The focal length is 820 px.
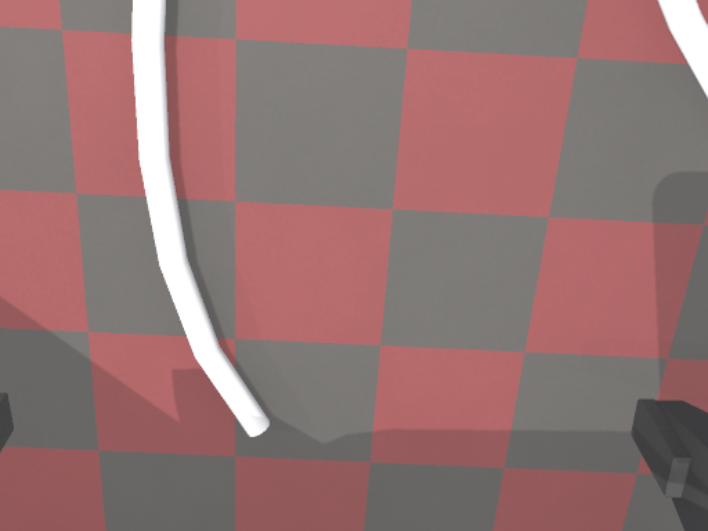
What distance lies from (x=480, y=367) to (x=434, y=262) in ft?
0.082

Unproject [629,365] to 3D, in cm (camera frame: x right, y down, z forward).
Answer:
(5.4, 2.0, 16.3)

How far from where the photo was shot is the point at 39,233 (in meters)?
0.149

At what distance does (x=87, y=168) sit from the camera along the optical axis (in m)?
0.144

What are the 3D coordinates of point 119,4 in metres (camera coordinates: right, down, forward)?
(-0.038, -0.042, 0.133)

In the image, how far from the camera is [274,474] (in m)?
0.173

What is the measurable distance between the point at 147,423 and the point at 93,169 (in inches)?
2.14

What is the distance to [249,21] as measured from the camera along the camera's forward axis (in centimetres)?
13.4

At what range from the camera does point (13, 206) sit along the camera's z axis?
0.147 m

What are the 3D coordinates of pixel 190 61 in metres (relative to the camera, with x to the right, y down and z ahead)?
(-0.027, -0.034, 0.137)

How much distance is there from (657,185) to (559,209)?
0.017 m

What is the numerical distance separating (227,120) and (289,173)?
0.014m

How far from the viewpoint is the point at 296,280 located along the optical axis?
0.505 feet

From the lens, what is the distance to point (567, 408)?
0.549 feet

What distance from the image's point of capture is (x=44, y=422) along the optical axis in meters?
0.166

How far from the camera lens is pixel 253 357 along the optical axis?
16.1 centimetres
